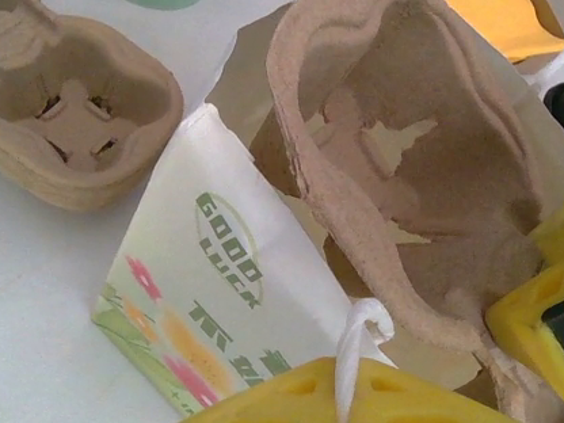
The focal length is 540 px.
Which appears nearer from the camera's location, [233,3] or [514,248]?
[514,248]

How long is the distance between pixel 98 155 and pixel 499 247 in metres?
0.273

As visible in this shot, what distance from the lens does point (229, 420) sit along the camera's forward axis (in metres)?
0.072

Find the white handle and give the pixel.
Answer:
(361, 332)

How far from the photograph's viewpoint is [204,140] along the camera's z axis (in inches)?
5.50

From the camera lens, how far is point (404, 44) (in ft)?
0.578

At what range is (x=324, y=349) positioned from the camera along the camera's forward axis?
148 millimetres

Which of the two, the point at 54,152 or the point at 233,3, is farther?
the point at 233,3

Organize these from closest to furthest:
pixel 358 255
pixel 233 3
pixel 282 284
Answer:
pixel 358 255
pixel 282 284
pixel 233 3

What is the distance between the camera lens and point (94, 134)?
362 mm

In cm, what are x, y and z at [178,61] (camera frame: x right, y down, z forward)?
(-8.7, -12.6, 45.4)

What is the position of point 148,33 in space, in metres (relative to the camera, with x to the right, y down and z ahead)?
(-0.111, -0.150, 0.453)

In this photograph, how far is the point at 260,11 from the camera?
512 mm

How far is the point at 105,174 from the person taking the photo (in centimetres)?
31.2

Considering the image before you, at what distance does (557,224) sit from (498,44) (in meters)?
0.490

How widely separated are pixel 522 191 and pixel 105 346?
276 millimetres

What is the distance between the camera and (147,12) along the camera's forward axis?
46.0cm

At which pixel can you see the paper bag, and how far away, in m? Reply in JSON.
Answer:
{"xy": [206, 273], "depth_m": 0.177}

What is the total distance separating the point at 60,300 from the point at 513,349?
0.294m
